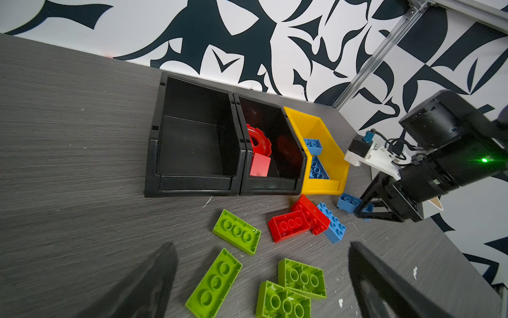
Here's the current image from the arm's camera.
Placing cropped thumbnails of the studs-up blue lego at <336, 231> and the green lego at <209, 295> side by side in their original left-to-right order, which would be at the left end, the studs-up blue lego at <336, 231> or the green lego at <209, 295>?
The green lego.

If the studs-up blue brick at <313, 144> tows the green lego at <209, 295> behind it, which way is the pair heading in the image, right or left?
Right.

